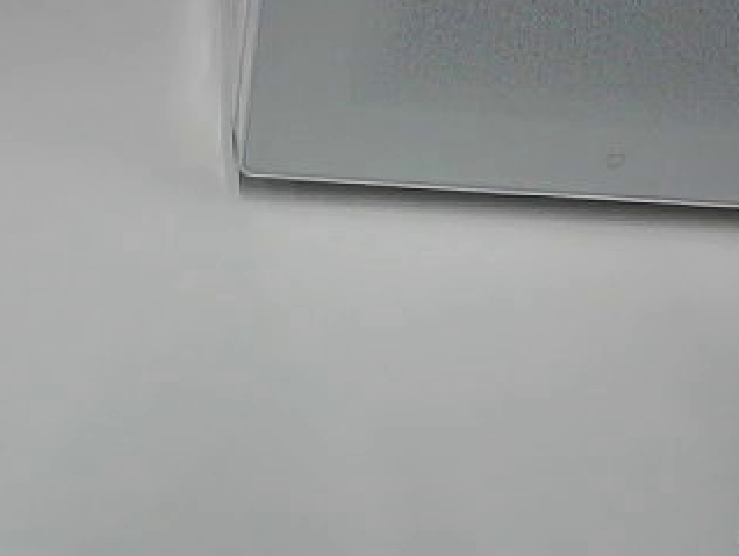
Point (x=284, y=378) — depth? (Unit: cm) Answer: 45.3
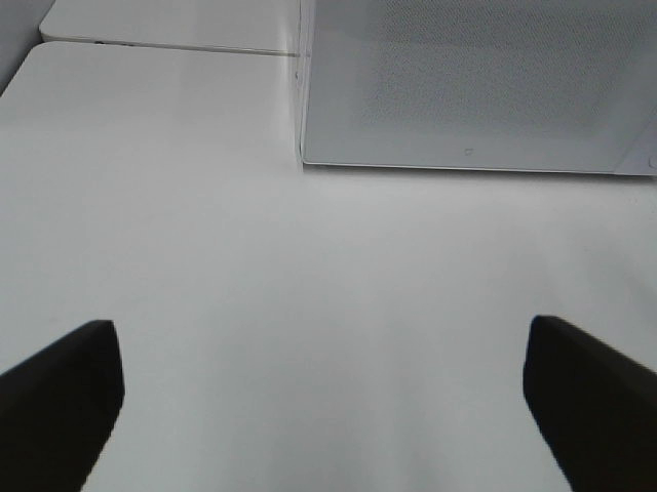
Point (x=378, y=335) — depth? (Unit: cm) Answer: 40.7
